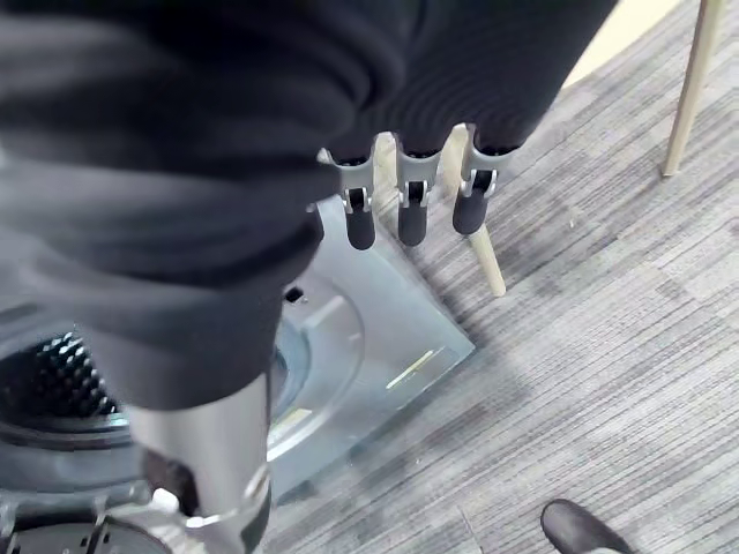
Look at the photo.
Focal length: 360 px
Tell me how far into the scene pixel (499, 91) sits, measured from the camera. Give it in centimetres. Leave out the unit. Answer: 7.7
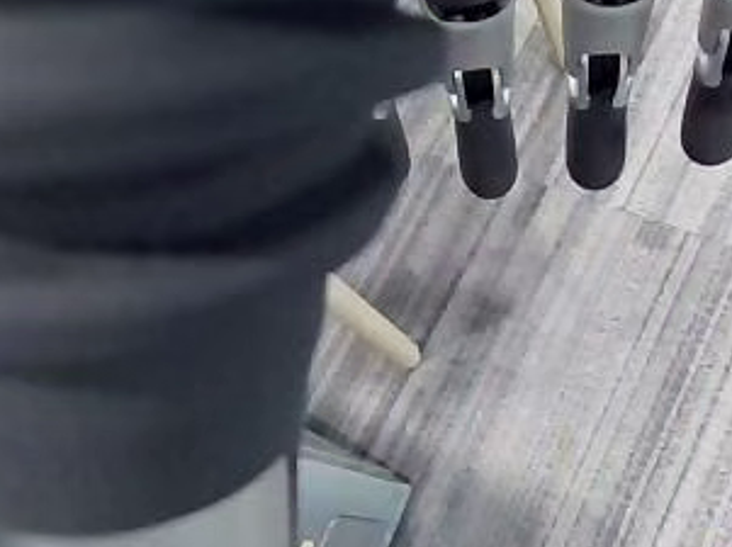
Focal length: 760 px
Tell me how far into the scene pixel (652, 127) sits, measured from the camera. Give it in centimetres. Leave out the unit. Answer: 67.8
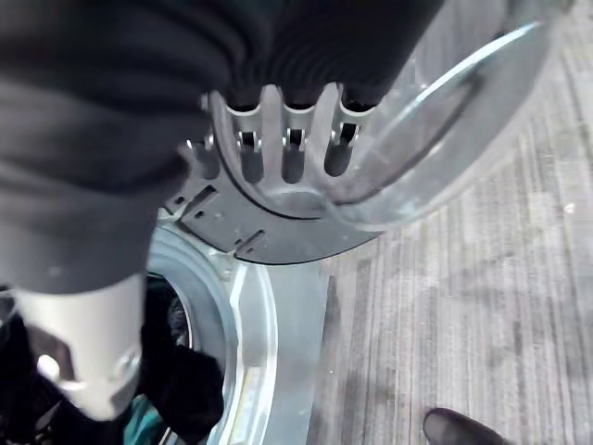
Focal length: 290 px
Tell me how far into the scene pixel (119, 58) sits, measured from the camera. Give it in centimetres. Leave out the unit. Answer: 4.9
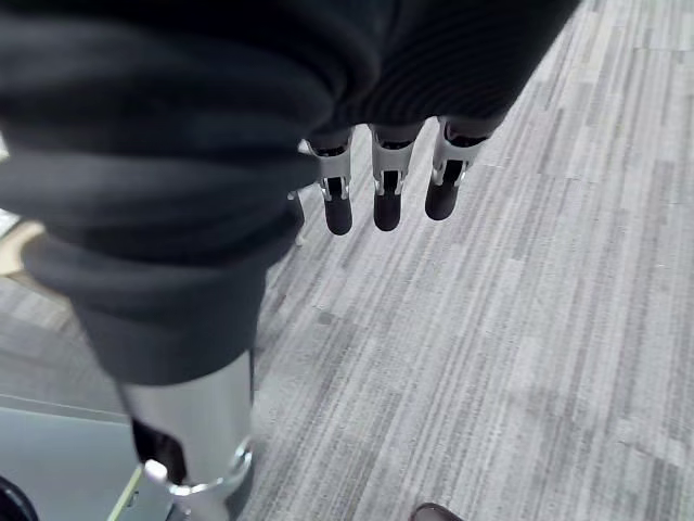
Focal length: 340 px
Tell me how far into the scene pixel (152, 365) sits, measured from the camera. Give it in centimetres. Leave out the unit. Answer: 6.1
